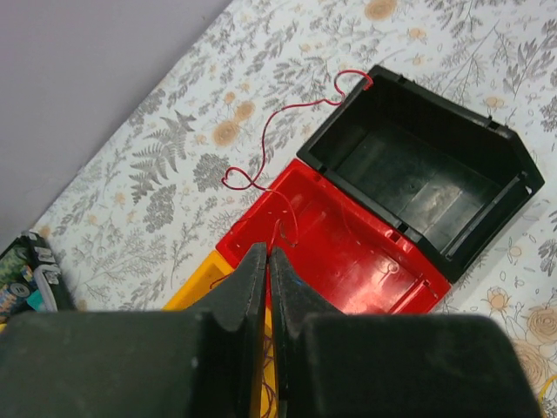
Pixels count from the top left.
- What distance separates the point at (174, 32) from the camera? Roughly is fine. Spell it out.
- five hundred thirty-four millimetres
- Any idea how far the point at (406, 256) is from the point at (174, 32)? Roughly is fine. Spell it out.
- four hundred eighty-seven millimetres
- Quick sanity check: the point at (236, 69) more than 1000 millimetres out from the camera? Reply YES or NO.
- NO
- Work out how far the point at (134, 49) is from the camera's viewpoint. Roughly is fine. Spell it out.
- five hundred seven millimetres
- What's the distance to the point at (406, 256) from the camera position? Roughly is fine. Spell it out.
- two hundred seventy-five millimetres
